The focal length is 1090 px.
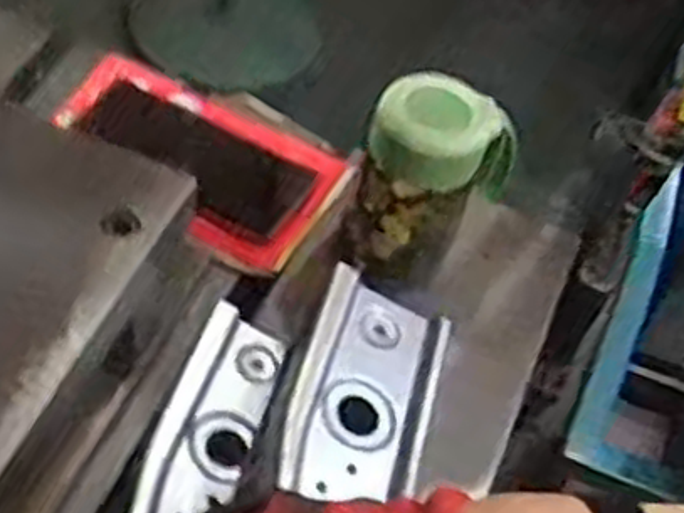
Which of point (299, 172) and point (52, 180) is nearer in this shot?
point (52, 180)

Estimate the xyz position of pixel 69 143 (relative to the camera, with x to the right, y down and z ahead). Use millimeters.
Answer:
(-140, -59, 562)

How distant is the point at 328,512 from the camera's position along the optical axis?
0.485m

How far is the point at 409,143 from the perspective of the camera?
0.639 m

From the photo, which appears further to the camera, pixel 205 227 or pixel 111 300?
pixel 205 227

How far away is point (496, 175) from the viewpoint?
2.280 ft

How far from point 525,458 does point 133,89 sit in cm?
49.3

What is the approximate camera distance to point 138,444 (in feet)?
2.042

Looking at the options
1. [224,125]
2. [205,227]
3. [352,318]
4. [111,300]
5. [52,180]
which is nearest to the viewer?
[111,300]

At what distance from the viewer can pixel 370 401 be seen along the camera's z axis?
599mm

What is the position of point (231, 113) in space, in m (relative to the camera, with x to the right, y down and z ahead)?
(-0.081, -0.103, 0.804)

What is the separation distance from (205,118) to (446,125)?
20.6cm

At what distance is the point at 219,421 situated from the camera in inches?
23.85

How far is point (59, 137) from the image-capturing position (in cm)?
55.8

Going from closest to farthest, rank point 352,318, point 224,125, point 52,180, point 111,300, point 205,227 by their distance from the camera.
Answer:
point 111,300 → point 52,180 → point 352,318 → point 205,227 → point 224,125

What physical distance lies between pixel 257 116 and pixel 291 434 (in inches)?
12.67

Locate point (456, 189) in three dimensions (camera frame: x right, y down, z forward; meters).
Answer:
(0.066, -0.039, 0.668)

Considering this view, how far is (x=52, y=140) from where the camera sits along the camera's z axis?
0.553 m

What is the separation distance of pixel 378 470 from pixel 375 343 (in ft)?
0.266

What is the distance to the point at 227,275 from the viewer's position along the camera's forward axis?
2.306ft

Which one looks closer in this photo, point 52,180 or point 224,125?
point 52,180

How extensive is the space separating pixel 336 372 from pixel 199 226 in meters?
0.157
